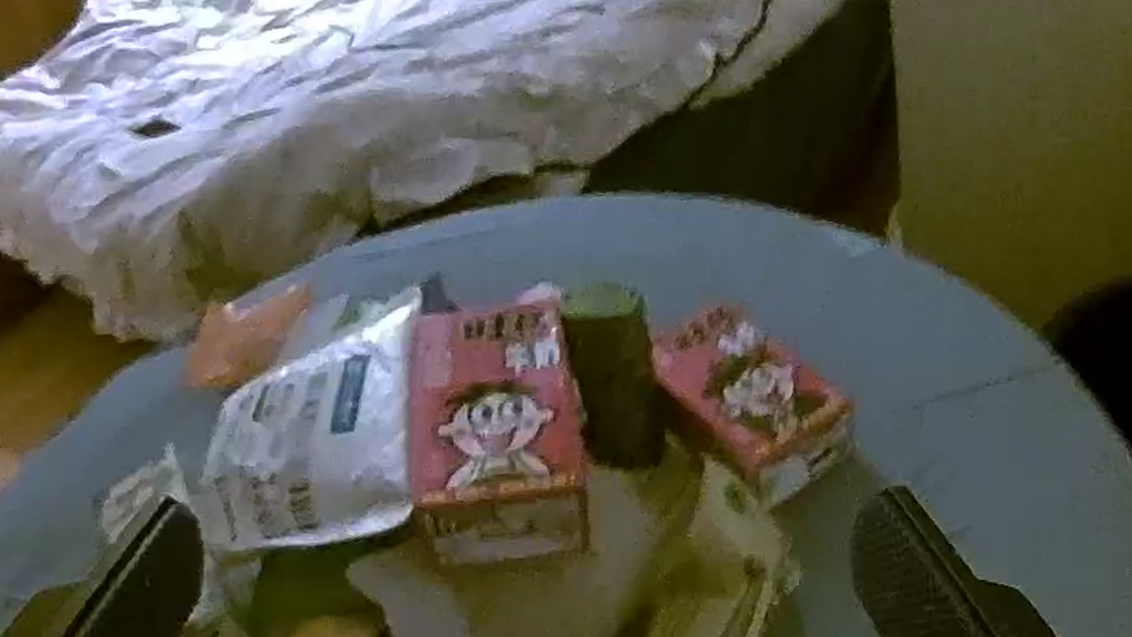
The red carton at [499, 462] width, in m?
0.050 m
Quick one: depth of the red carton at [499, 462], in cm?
22.3 cm
